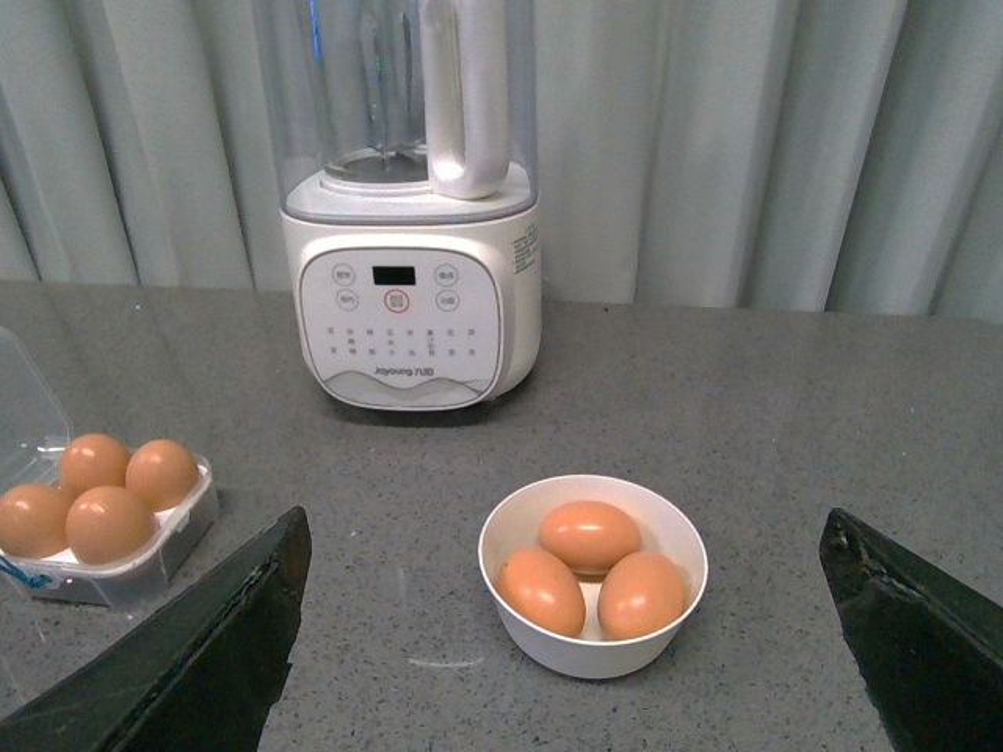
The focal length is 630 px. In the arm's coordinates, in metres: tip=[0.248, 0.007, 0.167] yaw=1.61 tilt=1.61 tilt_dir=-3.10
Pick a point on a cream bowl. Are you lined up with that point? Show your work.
Cream bowl: pixel (594, 644)
Spot straight below the gripper: below the image
Offset right in the image ≈ 0.030 m
Offset up in the image ≈ 0.118 m
Image right, in the arm's axes = (cos(yaw), sin(yaw)) = (cos(1.61), sin(1.61)) = (-0.039, 0.999)
Image up, in the arm's axes = (-sin(yaw), cos(yaw)) = (-0.999, -0.039)
Move = offset right × image right + offset up × image up = 0.030 × (-0.039, 0.999) + 0.118 × (-0.999, -0.039) = (-0.119, 0.025) m
Target = tip + move = (0.248, 0.007) + (-0.119, 0.025) = (0.129, 0.032) m
Length of the move = √((-0.119)² + 0.025²) = 0.122 m
Lined up (within 0.02 m)? 0.122 ≥ 0.02, so no
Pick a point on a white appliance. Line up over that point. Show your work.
White appliance: pixel (411, 298)
Spot straight below the gripper: below the image
Offset right in the image ≈ -0.076 m
Offset up in the image ≈ 0.340 m
Image right, in the arm's axes = (cos(yaw), sin(yaw)) = (cos(1.61), sin(1.61)) = (-0.039, 0.999)
Image up, in the arm's axes = (-sin(yaw), cos(yaw)) = (-0.999, -0.039)
Move = offset right × image right + offset up × image up = -0.076 × (-0.039, 0.999) + 0.340 × (-0.999, -0.039) = (-0.337, -0.089) m
Target = tip + move = (0.248, 0.007) + (-0.337, -0.089) = (-0.089, -0.082) m
Length of the move = √((-0.337)² + (-0.089)²) = 0.349 m
Lined up before the move (within 0.02 m)? 0.349 ≥ 0.02, so no
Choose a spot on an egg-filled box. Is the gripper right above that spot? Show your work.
Egg-filled box: pixel (110, 542)
Spot straight below the gripper: below the image
Offset right in the image ≈ -0.228 m
Offset up in the image ≈ 0.181 m
Image right, in the arm's axes = (cos(yaw), sin(yaw)) = (cos(1.61), sin(1.61)) = (-0.039, 0.999)
Image up, in the arm's axes = (-sin(yaw), cos(yaw)) = (-0.999, -0.039)
Move = offset right × image right + offset up × image up = -0.228 × (-0.039, 0.999) + 0.181 × (-0.999, -0.039) = (-0.172, -0.235) m
Target = tip + move = (0.248, 0.007) + (-0.172, -0.235) = (0.076, -0.228) m
Length of the move = √((-0.172)² + (-0.235)²) = 0.291 m
Lined up (within 0.02 m)? 0.291 ≥ 0.02, so no
